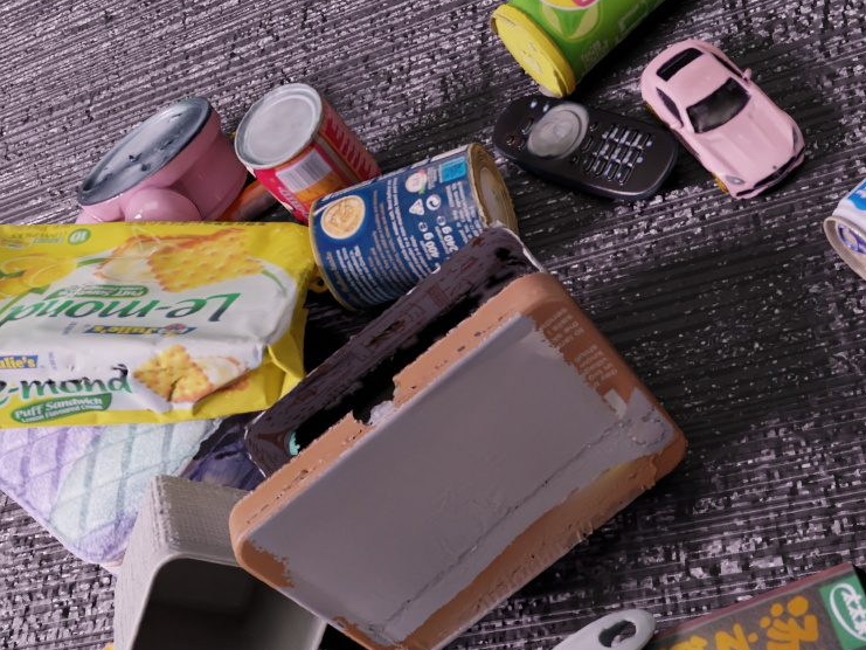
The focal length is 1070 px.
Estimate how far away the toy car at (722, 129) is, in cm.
62.9
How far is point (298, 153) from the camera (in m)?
0.674
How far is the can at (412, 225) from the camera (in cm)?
65.7
